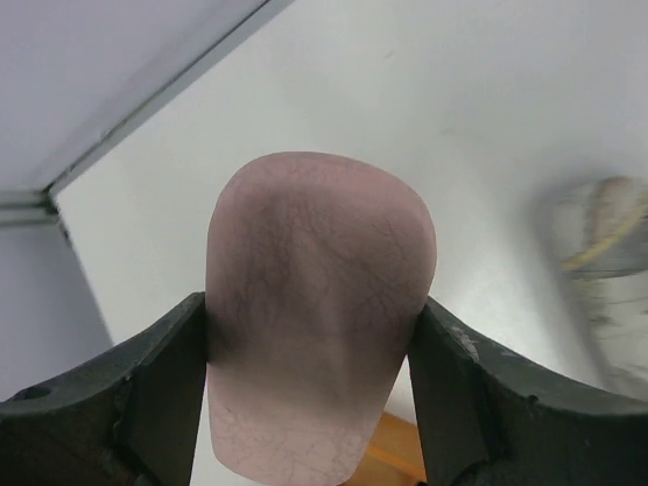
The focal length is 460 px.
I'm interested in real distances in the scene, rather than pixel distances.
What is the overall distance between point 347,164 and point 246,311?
1.81 inches

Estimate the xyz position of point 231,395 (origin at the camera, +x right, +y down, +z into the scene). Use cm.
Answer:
(-2.8, 4.6, 13.7)

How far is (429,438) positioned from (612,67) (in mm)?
259

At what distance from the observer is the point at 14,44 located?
29.1 centimetres

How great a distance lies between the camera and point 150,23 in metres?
0.328

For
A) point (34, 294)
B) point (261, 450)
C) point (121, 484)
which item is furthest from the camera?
point (34, 294)

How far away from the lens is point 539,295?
0.981ft

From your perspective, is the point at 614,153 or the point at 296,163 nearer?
the point at 296,163

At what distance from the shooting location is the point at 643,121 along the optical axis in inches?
10.41

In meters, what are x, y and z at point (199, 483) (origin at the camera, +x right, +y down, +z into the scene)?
(-0.123, 0.237, 0.446)

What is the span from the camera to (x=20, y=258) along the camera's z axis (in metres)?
0.487

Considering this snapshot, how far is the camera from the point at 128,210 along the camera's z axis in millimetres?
441

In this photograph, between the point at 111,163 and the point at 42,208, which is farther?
the point at 42,208

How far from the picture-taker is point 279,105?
1.181 feet

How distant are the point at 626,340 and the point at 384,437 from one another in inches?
6.46

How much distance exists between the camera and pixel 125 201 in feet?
1.449

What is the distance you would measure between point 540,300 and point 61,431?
0.983 ft

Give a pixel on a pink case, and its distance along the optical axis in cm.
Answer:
[315,311], 11.7 cm
